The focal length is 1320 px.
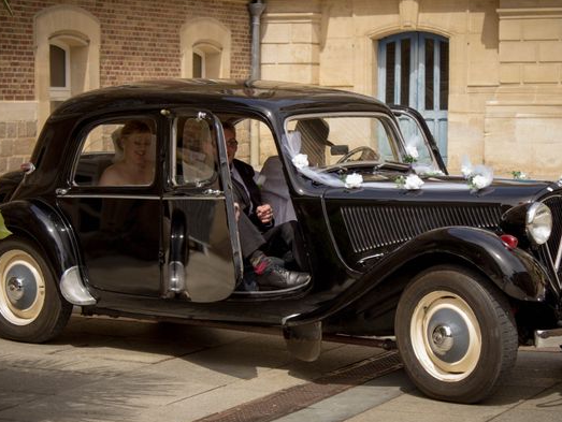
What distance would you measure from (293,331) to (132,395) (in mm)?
1006

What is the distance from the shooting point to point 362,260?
7.42 m

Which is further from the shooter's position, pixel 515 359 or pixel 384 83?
pixel 384 83

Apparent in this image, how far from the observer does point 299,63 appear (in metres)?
23.8

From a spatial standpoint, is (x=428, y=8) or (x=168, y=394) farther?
(x=428, y=8)

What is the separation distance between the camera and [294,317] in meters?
7.44

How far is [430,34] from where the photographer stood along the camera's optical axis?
2336 centimetres

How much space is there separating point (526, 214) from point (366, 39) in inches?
673

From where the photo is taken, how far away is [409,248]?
6882 mm

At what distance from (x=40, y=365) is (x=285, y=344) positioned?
167cm

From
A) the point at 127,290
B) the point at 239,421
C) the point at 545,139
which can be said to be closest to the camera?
the point at 239,421

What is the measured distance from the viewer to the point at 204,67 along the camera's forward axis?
2332 centimetres

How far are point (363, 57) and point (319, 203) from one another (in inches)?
647

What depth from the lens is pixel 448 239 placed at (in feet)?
22.1

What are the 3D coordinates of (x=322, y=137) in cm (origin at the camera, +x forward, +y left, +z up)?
(802, -26, 44)

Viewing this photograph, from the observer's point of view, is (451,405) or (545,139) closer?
(451,405)

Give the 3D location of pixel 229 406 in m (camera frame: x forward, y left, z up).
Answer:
(6.90, 0.27, -1.03)

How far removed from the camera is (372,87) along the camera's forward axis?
23.7 metres

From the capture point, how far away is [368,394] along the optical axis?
712 centimetres

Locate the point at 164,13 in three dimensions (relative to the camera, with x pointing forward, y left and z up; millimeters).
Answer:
(21616, 1901, 3238)

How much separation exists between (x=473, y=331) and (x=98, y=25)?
14.6m

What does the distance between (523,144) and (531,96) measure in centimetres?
84

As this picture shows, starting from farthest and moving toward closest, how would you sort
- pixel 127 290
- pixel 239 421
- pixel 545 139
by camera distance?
pixel 545 139, pixel 127 290, pixel 239 421
